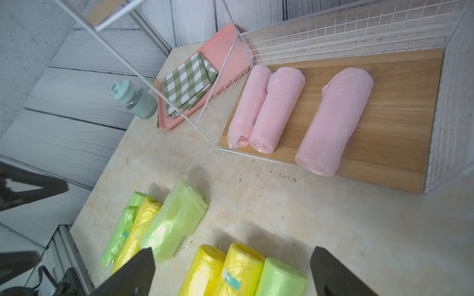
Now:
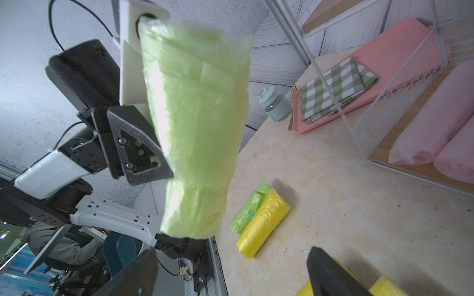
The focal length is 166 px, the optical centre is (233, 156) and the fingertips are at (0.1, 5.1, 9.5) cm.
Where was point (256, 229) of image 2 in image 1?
[131, 249]
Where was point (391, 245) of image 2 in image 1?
[239, 213]
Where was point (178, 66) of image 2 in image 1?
out of view
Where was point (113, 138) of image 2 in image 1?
out of view
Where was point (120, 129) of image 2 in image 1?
out of view
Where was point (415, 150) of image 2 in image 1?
[237, 135]
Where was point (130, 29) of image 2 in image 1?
out of view
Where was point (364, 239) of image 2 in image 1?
[224, 215]
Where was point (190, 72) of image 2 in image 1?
out of view
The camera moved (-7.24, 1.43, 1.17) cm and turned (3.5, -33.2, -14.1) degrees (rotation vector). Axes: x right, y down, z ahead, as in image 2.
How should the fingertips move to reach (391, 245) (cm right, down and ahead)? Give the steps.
In image 1: (239, 213)
Lens distortion: small
With the camera's turn undone = (239, 213) rotated by (-3.5, 33.2, 14.1) degrees = (330, 250)
Parallax in x = 330 - 391 = -61 px
Pixels from centre = 330 - 233 = 97 px
Depth = (focal length × move right - pixels from centre × move ahead) / parallax = (166 × (-7.24) - 97 × 1.17) / (-61) = (-1201.84 - 113.49) / (-61) = -1315.33 / (-61) = 21.6 cm
Right of the camera ≈ 20.6 cm
Down from the camera ≈ 10.6 cm
Offset = (right, down, depth) - fingertips = (20.6, 10.6, 21.6) - (0.1, 5.1, 9.5) = (20.5, 5.5, 12.1) cm
Is that point where the fingertips would close? no
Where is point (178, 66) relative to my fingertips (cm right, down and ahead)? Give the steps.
In image 1: out of view, so can't triangulate
Estimated depth ≈ 8.0 cm
Right of the camera ≈ -2.7 cm
Down from the camera ≈ -4.0 cm
Offset = (right, down, depth) - fingertips = (-2.7, -4.0, 8.0) - (0.1, 5.1, 9.5) = (-2.8, -9.1, -1.5) cm
Is that point where the fingertips would close? no
